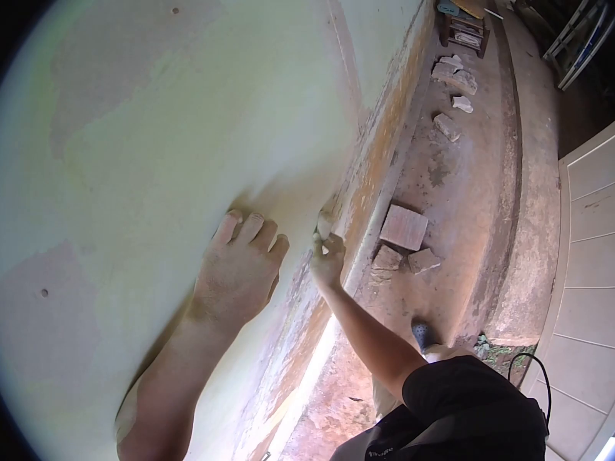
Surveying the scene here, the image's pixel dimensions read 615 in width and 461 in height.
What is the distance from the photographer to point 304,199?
0.45 metres

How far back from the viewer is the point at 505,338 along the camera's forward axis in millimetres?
928

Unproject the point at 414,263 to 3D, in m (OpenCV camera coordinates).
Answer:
(0.559, 0.172, 1.148)

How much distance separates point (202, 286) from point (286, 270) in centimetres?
28.0

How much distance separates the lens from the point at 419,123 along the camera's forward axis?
1.37m

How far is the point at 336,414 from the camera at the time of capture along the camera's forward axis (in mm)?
1126

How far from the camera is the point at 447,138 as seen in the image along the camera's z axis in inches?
51.05

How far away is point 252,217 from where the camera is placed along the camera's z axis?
0.27 metres

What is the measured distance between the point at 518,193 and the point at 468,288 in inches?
29.82

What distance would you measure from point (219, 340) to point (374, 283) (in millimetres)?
1151

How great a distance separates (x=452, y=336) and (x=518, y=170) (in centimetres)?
123.6

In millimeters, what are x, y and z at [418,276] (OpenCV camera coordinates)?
(613, 258, 1196)

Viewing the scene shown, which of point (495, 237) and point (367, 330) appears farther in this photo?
point (495, 237)

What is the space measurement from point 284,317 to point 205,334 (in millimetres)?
385

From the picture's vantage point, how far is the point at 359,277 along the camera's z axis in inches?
49.78

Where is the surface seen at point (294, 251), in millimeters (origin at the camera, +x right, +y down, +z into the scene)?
(-27, 43, 494)

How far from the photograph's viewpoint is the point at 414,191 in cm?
130.3

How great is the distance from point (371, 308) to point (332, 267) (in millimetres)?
854

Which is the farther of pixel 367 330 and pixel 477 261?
pixel 477 261

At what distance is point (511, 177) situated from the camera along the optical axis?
117.2cm
